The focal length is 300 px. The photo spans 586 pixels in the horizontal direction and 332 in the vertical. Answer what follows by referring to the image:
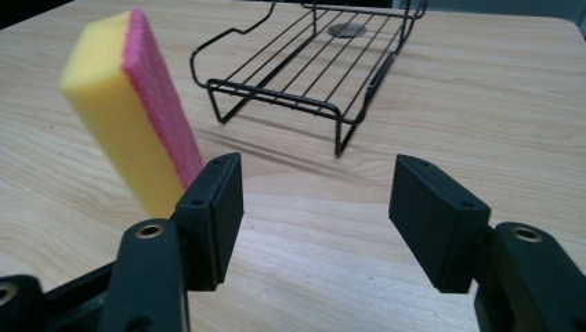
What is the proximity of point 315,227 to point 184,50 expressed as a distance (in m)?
0.305

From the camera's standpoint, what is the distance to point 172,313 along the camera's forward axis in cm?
4.6

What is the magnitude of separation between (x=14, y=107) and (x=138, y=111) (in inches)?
11.96

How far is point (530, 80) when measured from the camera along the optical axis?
0.271 metres

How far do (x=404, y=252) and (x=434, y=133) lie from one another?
0.357 feet

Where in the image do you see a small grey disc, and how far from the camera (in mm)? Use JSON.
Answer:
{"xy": [347, 29], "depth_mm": 379}

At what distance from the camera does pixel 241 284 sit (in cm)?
16.1

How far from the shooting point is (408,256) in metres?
0.164

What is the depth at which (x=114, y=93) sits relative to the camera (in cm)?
11.4

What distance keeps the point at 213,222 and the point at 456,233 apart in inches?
2.31

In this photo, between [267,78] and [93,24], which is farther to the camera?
[267,78]

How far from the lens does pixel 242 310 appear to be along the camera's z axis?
0.151 metres

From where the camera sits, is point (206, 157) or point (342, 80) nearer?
point (206, 157)

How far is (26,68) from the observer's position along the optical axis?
381 millimetres

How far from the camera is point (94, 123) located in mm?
120

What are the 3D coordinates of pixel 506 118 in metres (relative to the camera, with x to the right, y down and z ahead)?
(0.171, -0.038, 0.238)

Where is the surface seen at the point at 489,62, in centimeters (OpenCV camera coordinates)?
(19.7, -10.3, 29.8)

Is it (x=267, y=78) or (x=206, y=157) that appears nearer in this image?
(x=206, y=157)

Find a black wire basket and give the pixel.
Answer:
(277, 89)
